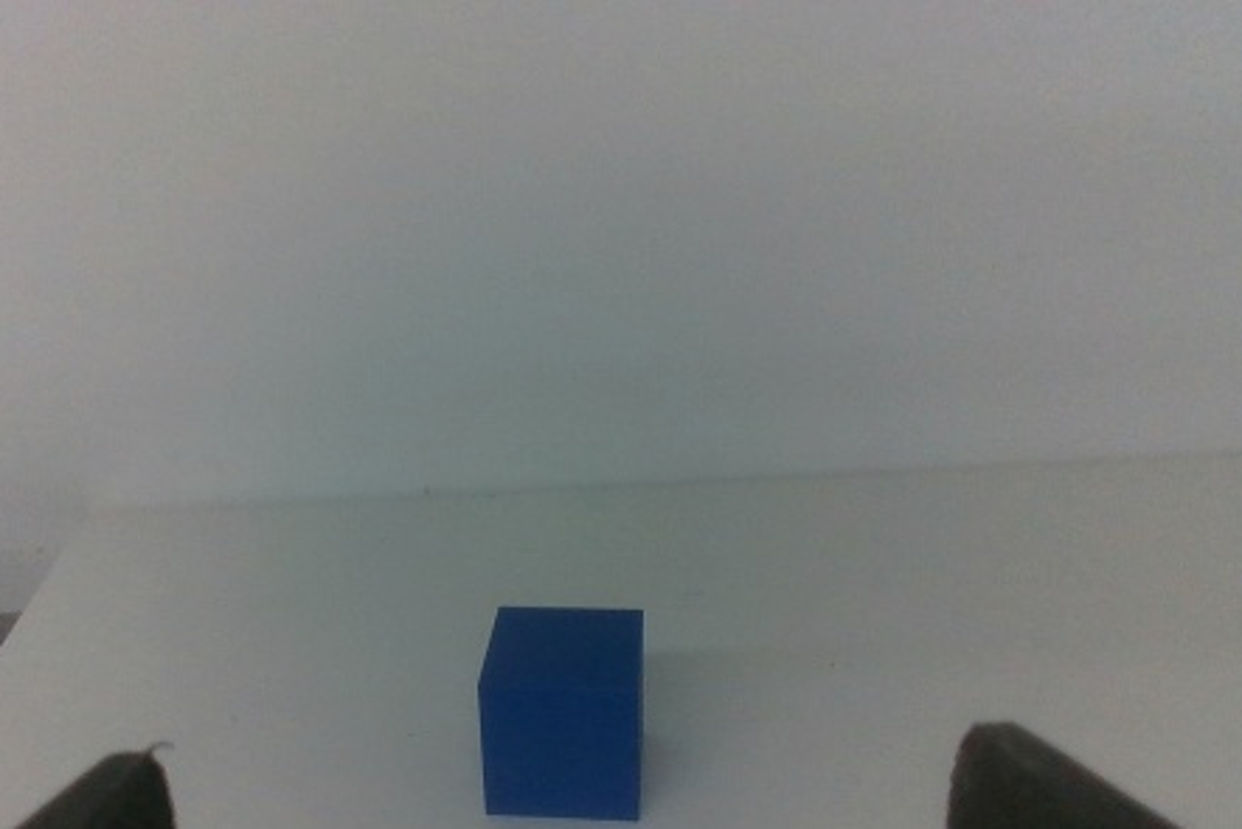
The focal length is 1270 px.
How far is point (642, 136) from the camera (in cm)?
56.5
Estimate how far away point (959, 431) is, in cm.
63.2
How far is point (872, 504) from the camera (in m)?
0.607
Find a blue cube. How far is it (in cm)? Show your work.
Pixel: (560, 689)
Endpoints: (560, 608), (560, 816)
Span in the image = 816 - 608 = 208 px
True span ≈ 6.8 cm
Distance from the camera = focal length * true span / span in the image = 1270 * 6.8 / 208 = 41.5 cm
